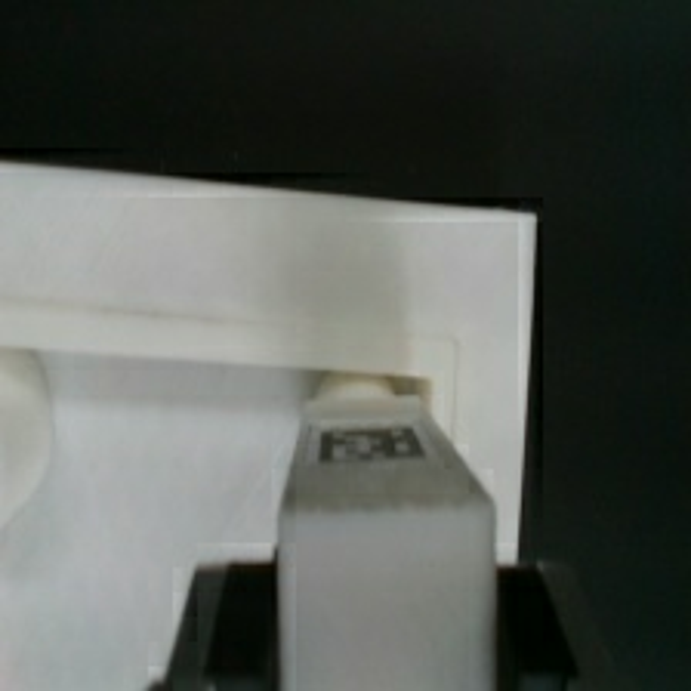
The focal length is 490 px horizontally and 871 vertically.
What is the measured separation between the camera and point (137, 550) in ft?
0.536

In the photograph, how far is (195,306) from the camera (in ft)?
0.428

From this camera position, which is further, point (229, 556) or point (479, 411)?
point (229, 556)

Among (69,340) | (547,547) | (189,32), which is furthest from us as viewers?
(547,547)

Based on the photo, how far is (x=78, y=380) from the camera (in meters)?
0.156

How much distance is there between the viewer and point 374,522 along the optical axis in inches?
2.60

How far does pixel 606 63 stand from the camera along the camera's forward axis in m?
0.159

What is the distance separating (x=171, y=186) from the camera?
127mm

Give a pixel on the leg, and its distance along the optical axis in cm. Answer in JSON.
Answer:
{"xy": [387, 541], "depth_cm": 6.6}

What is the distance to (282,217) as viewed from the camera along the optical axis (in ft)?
0.425

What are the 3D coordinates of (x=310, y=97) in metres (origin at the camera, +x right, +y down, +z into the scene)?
(-0.013, -0.043, 0.155)

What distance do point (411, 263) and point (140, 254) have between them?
7.2 centimetres

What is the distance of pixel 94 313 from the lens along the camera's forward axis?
0.422ft

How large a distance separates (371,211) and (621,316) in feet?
0.313

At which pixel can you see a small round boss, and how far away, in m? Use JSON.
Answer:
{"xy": [365, 387], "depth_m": 0.142}

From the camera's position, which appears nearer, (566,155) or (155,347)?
(155,347)

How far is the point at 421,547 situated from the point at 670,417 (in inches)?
5.82

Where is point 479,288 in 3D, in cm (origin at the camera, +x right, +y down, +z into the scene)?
(3.6, -0.8, 13.5)
